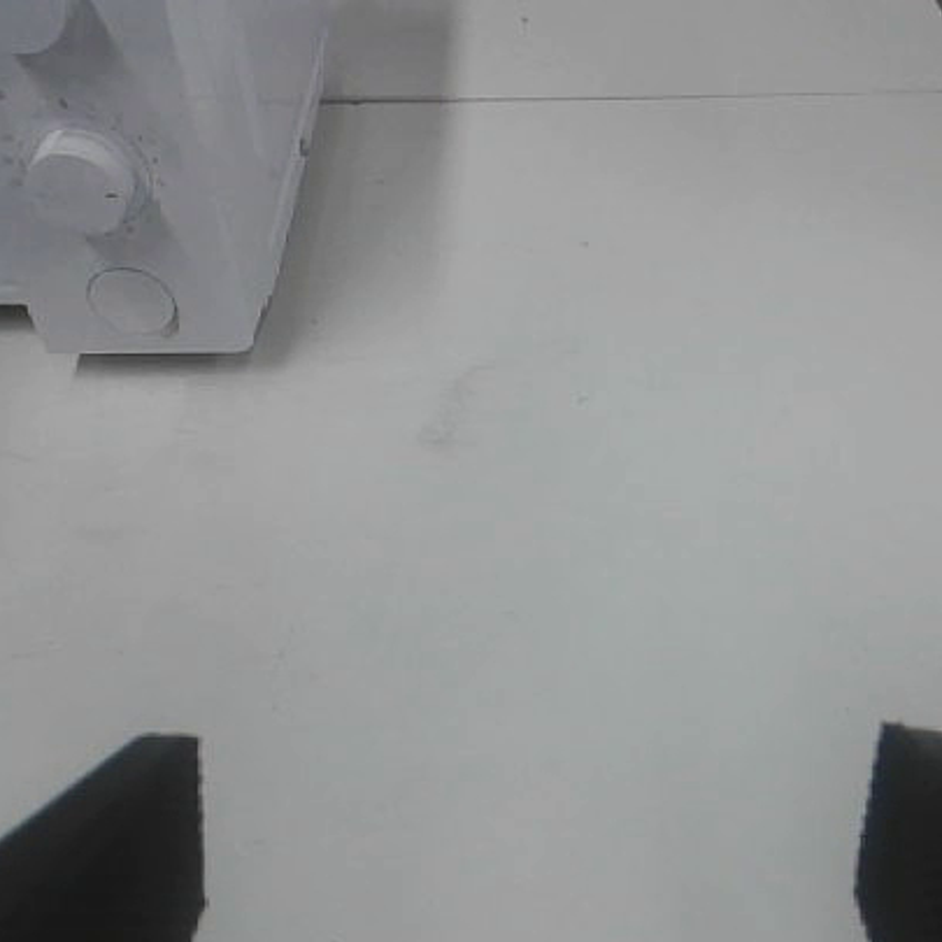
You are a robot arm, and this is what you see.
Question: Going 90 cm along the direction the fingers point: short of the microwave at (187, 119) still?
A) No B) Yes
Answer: A)

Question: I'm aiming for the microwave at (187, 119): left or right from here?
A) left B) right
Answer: A)

